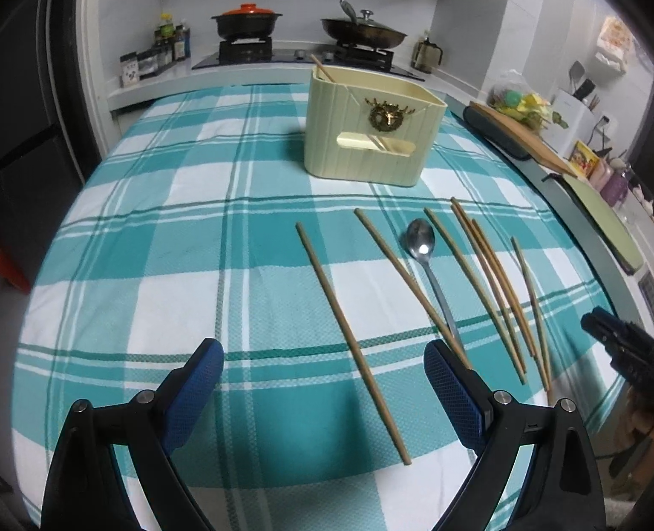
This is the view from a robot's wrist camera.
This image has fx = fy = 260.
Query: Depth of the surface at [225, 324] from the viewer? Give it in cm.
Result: 18.5 cm.
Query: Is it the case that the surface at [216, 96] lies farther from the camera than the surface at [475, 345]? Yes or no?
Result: Yes.
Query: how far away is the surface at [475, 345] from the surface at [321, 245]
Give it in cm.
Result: 17.1 cm.
